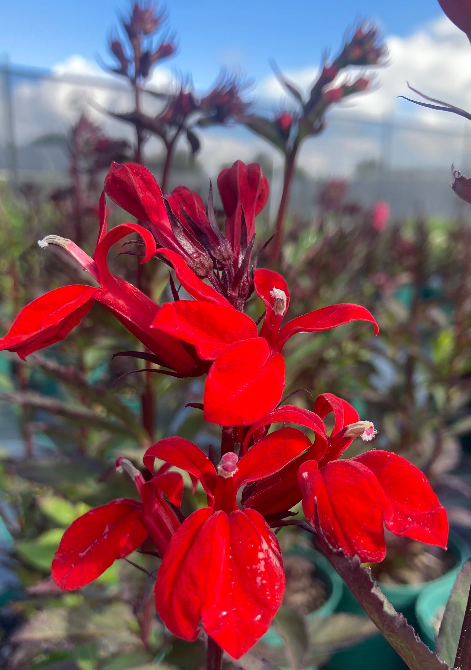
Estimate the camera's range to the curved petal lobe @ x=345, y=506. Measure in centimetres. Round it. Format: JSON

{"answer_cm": 13}

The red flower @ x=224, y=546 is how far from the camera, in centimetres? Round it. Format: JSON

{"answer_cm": 13}

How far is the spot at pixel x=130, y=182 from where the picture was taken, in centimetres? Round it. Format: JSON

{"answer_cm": 14}

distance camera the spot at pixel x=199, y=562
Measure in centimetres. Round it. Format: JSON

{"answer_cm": 13}

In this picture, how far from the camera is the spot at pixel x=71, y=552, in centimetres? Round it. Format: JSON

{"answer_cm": 14}

